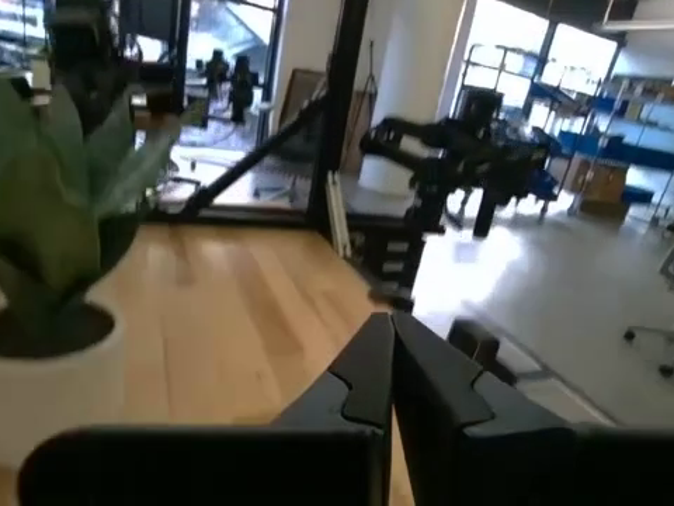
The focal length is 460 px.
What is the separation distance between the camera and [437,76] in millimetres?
4332

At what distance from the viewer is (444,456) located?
6.4 centimetres

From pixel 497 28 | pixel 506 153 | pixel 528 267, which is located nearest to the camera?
pixel 506 153

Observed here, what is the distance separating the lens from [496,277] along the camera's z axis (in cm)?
326.4

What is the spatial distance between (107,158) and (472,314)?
2.566 m

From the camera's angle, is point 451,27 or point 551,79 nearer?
point 451,27

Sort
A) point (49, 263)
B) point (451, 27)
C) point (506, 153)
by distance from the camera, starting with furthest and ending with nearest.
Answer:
1. point (451, 27)
2. point (506, 153)
3. point (49, 263)

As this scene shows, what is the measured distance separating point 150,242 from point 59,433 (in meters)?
0.401

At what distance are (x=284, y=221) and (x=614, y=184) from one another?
5317mm

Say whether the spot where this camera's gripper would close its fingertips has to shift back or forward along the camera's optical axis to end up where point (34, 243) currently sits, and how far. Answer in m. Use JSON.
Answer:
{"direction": "forward", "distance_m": 0.143}

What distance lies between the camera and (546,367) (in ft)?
7.295

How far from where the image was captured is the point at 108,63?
1.661ft

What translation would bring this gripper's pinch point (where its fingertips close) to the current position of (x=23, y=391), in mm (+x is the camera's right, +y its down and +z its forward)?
(-201, 63, 166)

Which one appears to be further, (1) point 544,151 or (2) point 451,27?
(2) point 451,27

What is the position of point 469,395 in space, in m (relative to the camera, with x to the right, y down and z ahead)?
(0.019, 0.021, 0.065)

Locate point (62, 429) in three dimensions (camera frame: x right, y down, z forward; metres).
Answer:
(-0.177, 0.114, 0.295)

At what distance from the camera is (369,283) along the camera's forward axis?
67.4 centimetres

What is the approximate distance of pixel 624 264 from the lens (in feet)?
13.447

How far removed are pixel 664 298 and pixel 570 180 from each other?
196.7 centimetres

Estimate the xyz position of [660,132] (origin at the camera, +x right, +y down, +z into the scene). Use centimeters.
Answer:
(352.2, -130.6, 479.7)

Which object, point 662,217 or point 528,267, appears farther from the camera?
point 662,217

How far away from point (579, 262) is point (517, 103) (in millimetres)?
1940

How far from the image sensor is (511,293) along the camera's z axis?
10.019 feet

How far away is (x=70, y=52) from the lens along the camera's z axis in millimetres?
497

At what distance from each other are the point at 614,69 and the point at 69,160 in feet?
19.504

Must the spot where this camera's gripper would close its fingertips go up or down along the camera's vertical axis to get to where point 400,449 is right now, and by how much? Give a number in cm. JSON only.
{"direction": "down", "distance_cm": 14.2}

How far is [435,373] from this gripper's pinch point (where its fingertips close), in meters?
0.036
